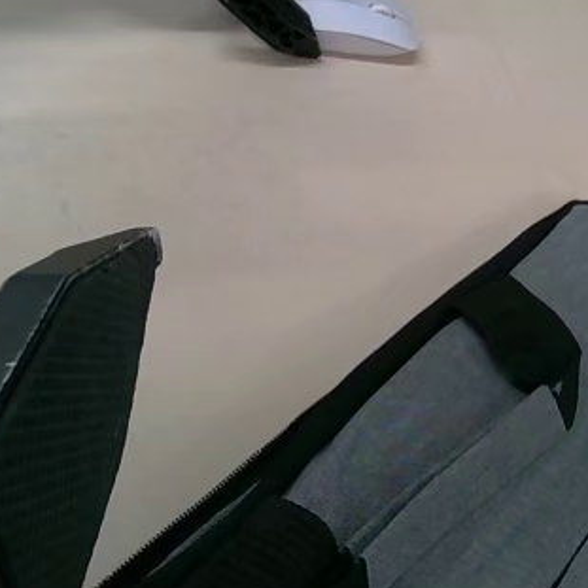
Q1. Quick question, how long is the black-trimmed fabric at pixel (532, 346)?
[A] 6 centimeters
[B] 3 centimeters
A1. A

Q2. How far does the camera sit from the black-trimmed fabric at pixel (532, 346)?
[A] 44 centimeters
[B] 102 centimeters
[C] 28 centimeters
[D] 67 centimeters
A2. C

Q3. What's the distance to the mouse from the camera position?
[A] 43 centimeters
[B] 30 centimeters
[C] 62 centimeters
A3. A

